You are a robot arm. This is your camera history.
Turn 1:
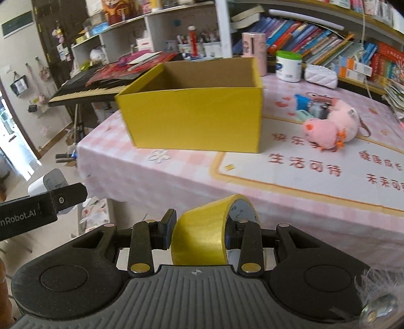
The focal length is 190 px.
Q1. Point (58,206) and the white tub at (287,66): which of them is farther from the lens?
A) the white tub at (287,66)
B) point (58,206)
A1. A)

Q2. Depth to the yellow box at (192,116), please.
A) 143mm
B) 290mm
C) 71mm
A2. B)

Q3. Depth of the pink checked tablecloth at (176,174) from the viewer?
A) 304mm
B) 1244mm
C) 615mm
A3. A)

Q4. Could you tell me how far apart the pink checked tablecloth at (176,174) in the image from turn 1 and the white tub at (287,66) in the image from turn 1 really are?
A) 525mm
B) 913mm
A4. A)

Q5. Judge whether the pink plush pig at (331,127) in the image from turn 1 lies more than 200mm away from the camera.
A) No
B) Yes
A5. B)

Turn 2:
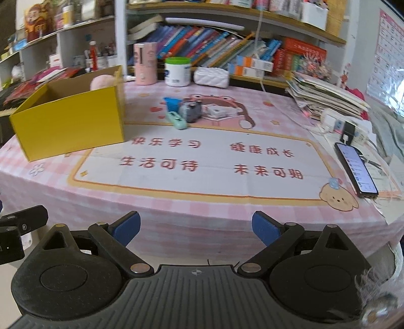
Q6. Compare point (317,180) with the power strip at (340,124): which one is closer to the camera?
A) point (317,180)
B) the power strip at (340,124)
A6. A)

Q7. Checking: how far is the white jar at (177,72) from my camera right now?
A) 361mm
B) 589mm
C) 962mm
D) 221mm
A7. B)

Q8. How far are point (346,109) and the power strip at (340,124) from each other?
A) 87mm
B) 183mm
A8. A)

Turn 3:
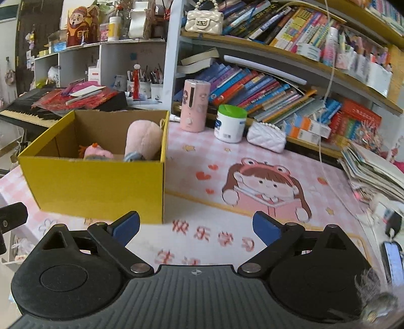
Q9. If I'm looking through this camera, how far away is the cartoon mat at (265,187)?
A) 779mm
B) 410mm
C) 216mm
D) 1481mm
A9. B)

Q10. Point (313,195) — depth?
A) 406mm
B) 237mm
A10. A)

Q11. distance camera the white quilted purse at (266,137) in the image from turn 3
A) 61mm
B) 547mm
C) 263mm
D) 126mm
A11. B)

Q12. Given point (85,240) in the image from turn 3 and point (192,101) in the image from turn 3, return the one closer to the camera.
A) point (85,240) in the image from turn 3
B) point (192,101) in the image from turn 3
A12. A)

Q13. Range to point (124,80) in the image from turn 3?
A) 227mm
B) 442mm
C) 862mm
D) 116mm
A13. C)

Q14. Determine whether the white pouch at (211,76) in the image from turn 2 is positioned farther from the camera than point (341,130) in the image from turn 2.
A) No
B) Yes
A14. B)

